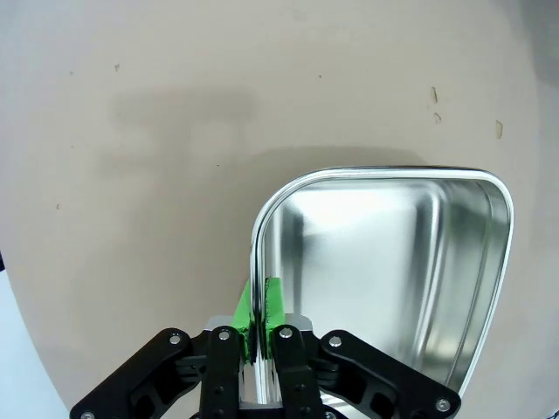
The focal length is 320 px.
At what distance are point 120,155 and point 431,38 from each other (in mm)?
203

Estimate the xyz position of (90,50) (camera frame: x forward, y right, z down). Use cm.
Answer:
(15.3, -11.2, -10.2)

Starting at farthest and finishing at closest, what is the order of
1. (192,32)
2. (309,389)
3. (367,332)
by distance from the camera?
(367,332), (192,32), (309,389)

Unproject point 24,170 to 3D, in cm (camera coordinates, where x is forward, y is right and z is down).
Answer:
(16.9, -17.0, -3.1)

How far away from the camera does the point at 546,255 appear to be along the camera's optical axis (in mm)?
199

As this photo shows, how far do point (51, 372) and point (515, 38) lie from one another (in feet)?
1.538

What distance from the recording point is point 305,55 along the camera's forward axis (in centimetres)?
16.1

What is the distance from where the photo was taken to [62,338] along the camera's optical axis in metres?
0.201

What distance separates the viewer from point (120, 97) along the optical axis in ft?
0.531

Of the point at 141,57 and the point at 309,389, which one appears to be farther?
the point at 141,57

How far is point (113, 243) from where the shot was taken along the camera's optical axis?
18.3 centimetres

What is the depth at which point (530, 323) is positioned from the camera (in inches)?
8.50

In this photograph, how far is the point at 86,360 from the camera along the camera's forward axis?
0.206m

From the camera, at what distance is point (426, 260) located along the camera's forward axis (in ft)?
0.632

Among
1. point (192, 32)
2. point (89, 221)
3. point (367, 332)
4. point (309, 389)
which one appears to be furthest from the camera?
point (367, 332)

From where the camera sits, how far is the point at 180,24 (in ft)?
0.503

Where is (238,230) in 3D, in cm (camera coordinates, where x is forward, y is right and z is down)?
(18.4, -2.0, 0.9)

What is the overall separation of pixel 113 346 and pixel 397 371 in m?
0.202

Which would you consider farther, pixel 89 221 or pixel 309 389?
pixel 89 221

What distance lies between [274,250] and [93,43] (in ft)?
0.561

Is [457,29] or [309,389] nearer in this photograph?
[309,389]

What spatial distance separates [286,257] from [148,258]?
8.6 centimetres
